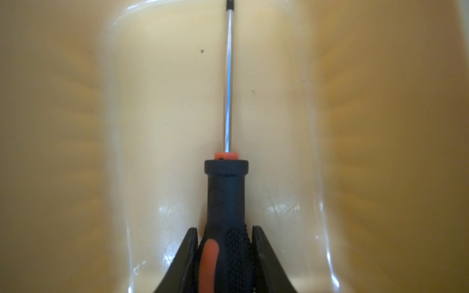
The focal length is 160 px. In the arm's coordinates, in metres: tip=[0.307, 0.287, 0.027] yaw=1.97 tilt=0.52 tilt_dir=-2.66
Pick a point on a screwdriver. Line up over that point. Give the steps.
Screwdriver: at (225, 169)
Going straight down, the gripper lands at: (228, 236)
Gap right in the image ≈ -0.001 m
Gap up in the image ≈ 0.037 m
Image right, in the arm's axes = (cos(yaw), sin(yaw)) = (cos(1.97), sin(1.97)) = (-0.389, 0.921)
Image up, in the arm's axes = (-sin(yaw), cos(yaw)) = (-0.921, -0.389)
Move = gap right × image right + gap up × image up = -0.001 × (-0.389, 0.921) + 0.037 × (-0.921, -0.389) = (-0.034, -0.015) m
Goal = tip + move = (0.307, 0.287) + (-0.034, -0.015) = (0.273, 0.272) m
Length of the move = √((-0.034)² + (-0.015)²) = 0.037 m
Lined up before the move (within 0.02 m)? 0.037 ≥ 0.02, so no
